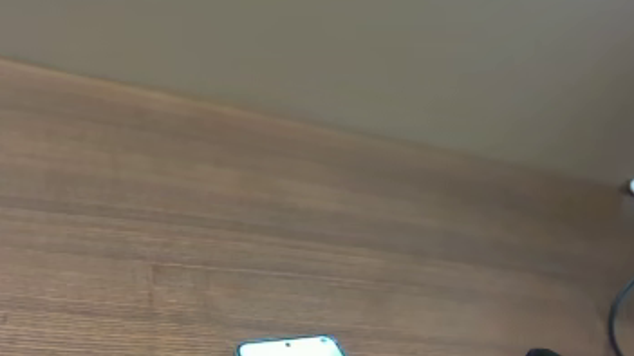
- Find the distance between pixel (x=456, y=150) and the camera. In m, please. Answer in JSON.
- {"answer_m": 0.778}
- Range to pixel (x=405, y=206), in m? Answer in JSON.
- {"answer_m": 0.592}
- Give me the depth of pixel (x=298, y=326). In m, please. Answer in JSON.
- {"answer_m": 0.383}
- For pixel (x=447, y=76) and pixel (x=78, y=44), which is farther from the camera? Answer in JSON.
- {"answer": "pixel (x=447, y=76)"}
- please estimate depth for pixel (x=156, y=187)
In m, please. Answer in JSON.
- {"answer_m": 0.455}
- Checking: how far is pixel (x=405, y=206) from pixel (x=78, y=44), in m? Answer in JSON.
- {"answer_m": 0.362}
- I want to know how far pixel (x=309, y=69) is from the camera. In m, please. Answer in JSON.
- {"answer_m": 0.652}
